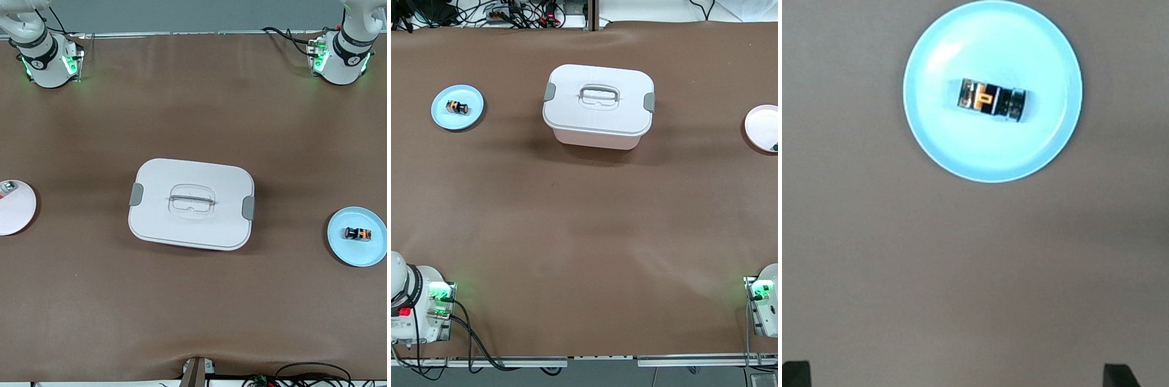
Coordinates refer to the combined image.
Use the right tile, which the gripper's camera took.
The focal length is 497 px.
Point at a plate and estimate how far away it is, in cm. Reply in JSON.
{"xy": [946, 141], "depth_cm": 54.1}
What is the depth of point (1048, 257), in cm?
57.4
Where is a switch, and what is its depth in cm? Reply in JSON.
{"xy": [992, 100], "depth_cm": 49.7}
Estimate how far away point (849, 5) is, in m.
0.514
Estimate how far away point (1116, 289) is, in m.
0.580
